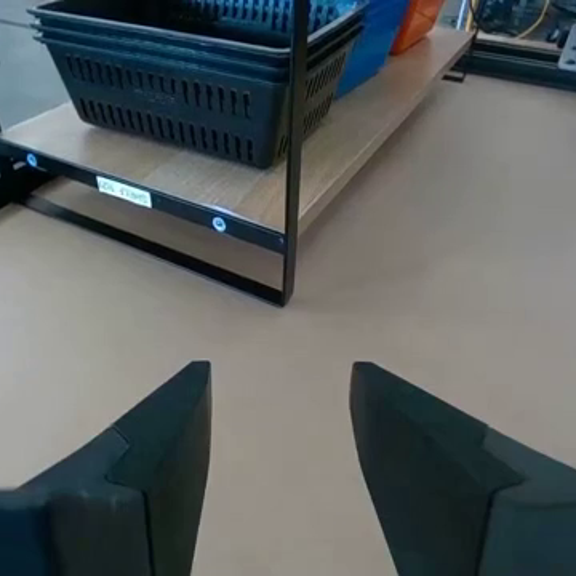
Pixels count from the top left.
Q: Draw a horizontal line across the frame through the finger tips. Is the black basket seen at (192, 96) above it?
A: Yes.
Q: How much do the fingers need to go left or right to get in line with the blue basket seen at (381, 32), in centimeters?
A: From here, 10.0 centimeters right.
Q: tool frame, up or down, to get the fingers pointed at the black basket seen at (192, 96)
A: The gripper should go up.
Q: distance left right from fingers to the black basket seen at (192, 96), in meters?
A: Just about 0.033 meters left.
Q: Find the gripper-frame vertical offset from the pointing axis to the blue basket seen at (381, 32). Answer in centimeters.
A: You'd move 10.8 centimeters up.
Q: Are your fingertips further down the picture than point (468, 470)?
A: No.
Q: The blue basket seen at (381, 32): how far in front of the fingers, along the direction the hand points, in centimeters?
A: 34.1 centimeters or so.
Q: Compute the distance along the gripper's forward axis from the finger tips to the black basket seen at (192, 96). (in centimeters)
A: 18.8 centimeters from the fingertips.
